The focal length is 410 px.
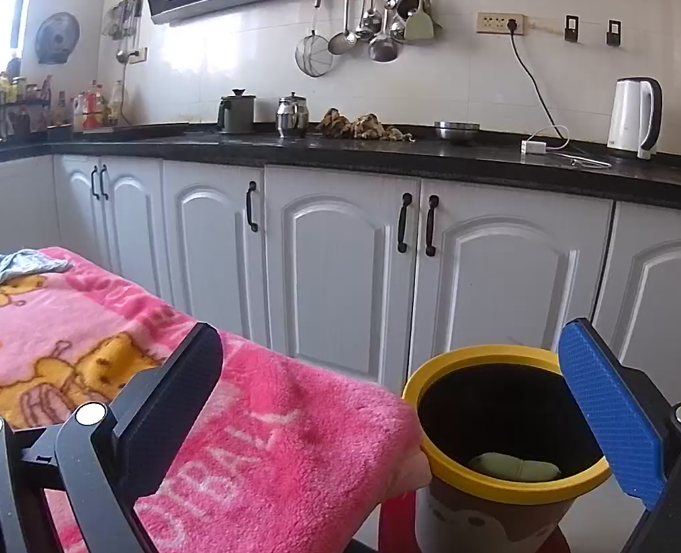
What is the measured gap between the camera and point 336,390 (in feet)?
1.294

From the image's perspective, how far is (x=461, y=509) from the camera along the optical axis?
15.24 inches

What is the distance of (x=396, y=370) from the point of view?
1.003 meters

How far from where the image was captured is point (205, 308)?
49.28 inches

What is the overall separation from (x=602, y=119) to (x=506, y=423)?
1.020 metres

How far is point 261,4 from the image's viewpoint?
141.7cm

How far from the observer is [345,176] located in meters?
0.885

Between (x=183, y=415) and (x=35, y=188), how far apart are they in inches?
75.34

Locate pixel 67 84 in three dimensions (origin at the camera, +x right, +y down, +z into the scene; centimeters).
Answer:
(-162.1, -101.1, 181.7)

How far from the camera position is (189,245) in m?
1.193

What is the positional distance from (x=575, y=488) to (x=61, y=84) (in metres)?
2.653

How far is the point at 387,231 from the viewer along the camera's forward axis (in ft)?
2.910

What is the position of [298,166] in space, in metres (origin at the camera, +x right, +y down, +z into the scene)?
(-0.100, -0.251, 0.932)

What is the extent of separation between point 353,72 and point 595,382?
147.1 centimetres

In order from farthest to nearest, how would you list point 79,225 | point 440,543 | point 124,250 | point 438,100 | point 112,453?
point 79,225, point 124,250, point 438,100, point 440,543, point 112,453

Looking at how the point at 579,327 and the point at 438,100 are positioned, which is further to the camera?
the point at 438,100

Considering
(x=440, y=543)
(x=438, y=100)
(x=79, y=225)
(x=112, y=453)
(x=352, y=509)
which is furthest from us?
(x=79, y=225)

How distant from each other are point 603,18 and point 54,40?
263.9 cm

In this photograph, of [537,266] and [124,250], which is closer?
[537,266]

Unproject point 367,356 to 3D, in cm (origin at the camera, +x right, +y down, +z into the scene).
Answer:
(6.5, 20.0, 102.7)

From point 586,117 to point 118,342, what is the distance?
4.338 feet

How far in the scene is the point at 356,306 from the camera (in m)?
0.988

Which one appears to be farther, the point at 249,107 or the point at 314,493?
the point at 249,107
